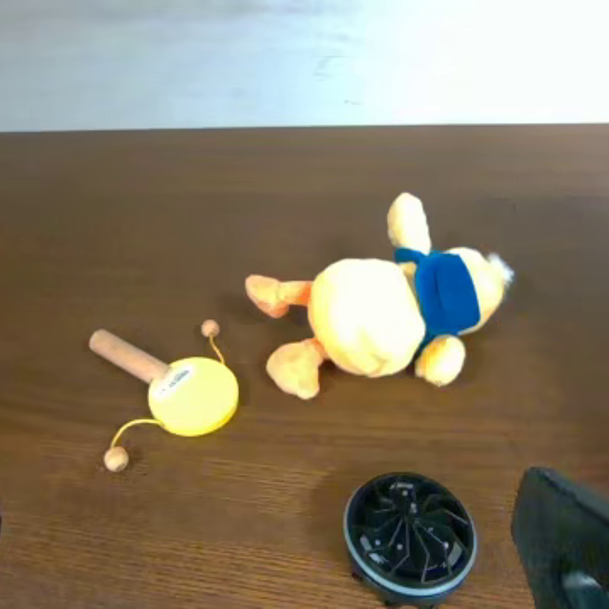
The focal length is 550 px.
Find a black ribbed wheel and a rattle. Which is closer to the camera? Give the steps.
Black ribbed wheel: pixel (410, 526), depth ≈ 21.8 cm
Rattle: pixel (192, 386), depth ≈ 30.7 cm
Comparison: 21.8 < 30.7
Closer to the camera: black ribbed wheel
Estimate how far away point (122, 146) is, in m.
0.612
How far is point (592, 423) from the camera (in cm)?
27.8
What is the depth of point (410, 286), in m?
0.300
